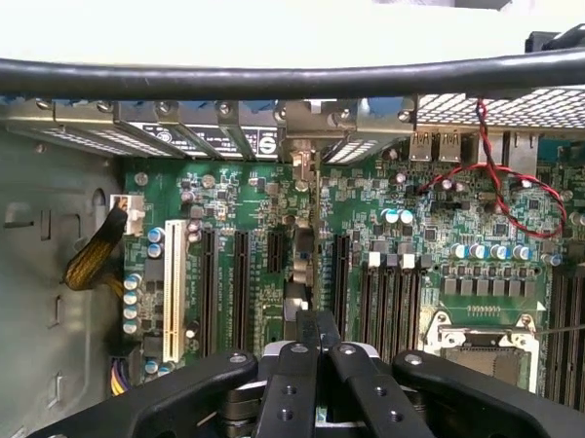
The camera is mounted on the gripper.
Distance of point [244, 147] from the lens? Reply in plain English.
7.5 in or so.
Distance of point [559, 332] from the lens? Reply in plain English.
9.7 in or so.
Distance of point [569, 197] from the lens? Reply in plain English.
9.7 in or so.
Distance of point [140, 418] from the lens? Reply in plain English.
3.1 in or so.
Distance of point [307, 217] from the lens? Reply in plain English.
9.5 in or so.
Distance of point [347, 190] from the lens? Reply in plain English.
9.6 in or so.
